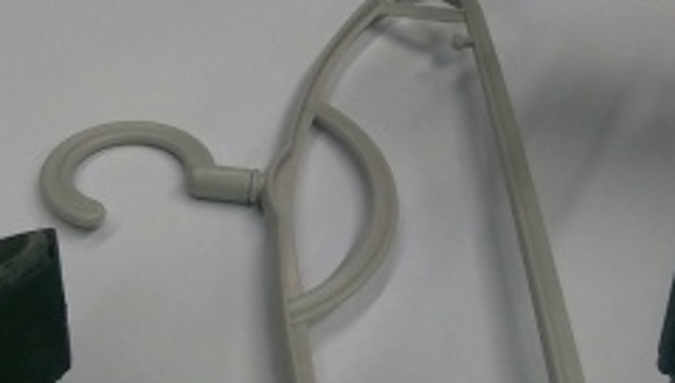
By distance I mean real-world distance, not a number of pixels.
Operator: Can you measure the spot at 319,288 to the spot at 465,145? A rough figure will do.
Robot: About 12 centimeters.
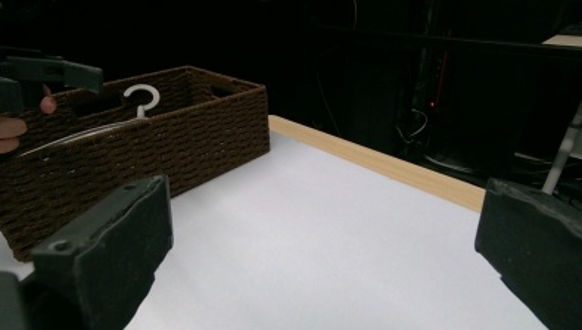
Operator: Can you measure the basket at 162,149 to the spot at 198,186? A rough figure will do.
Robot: About 9 centimeters.
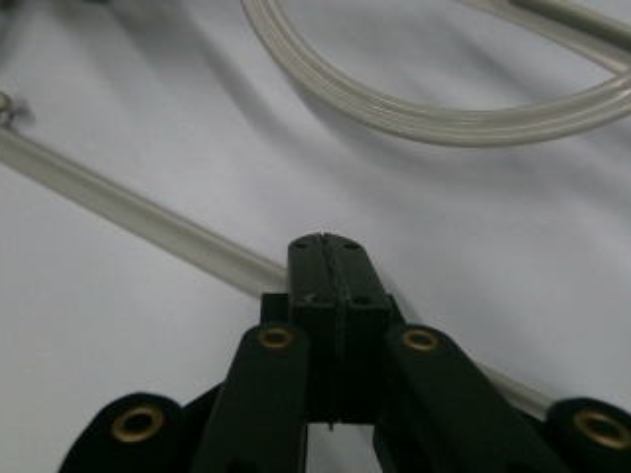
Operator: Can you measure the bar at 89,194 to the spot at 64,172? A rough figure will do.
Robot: About 1 centimeter.
